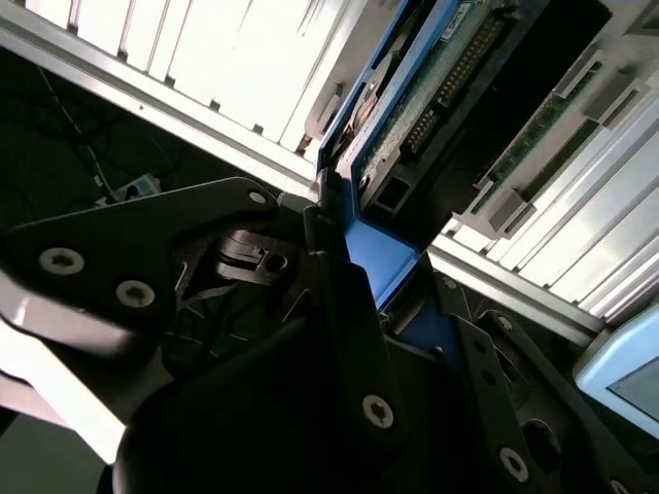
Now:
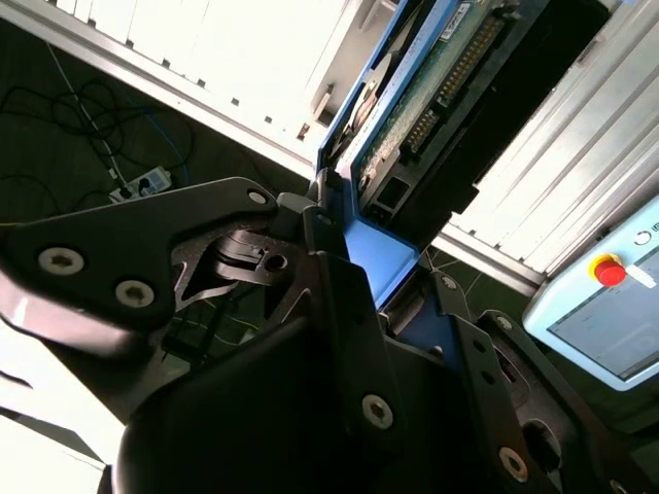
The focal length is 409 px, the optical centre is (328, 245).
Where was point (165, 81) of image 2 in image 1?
[122, 80]
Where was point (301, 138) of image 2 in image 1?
[300, 153]
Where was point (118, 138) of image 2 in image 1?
[104, 142]
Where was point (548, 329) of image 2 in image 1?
[607, 388]
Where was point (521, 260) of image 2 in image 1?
[575, 303]
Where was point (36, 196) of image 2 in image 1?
[16, 205]
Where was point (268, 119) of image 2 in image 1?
[259, 129]
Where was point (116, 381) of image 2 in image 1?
on the gripper
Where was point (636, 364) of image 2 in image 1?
out of view
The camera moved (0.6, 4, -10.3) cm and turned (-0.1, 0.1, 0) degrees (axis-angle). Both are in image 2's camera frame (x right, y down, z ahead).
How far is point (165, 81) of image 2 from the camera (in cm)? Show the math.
Match in image 1: (122, 80)
Lens distortion: small
Without the rotation = (122, 80) rotated by (0.1, -0.1, 0) degrees = (121, 79)
Shift in x = 121 - 165 = -44 px
Pixels from centre = 121 - 328 = -207 px
Depth = (focal length * move right - pixels from centre * move ahead) / shift = (409 * 0.6 - (-207) * (-10.3)) / (-44) = (245.4 - 2132.1) / (-44) = -1886.7 / (-44) = 42.9 cm
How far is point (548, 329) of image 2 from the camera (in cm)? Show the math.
Match in image 1: (607, 388)
Lens distortion: small
Without the rotation = (607, 388) rotated by (0.1, -0.1, 0) degrees = (606, 387)
Shift in x = 606 - 548 = 58 px
Pixels from centre = 606 - 328 = 278 px
Depth = (focal length * move right - pixels from centre * move ahead) / shift = (409 * 0.6 - 278 * (-10.3)) / 58 = (245.4 - (-2863.4)) / 58 = 3108.8 / 58 = 53.6 cm
